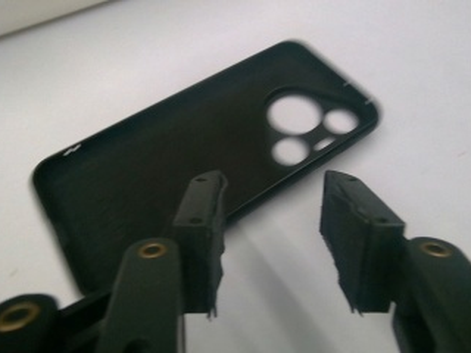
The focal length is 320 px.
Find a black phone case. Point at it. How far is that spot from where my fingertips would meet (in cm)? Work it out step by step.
Where the fingertips would meet: pixel (270, 201), depth ≈ 11.2 cm
Black phone case: pixel (109, 183), depth ≈ 16.0 cm
Forward = object depth − fingertip depth = 16.0 − 11.2 = 4.8 cm
Right of the fingertips ≈ -7.7 cm
Down from the fingertips ≈ -0.5 cm
Total distance = √(forward² + right² + down²) = √(4.8² + (-7.7)² + (-0.5)²) = 9.1 cm
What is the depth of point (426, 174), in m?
0.168
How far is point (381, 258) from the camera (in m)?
0.074
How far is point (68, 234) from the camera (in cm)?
14.7
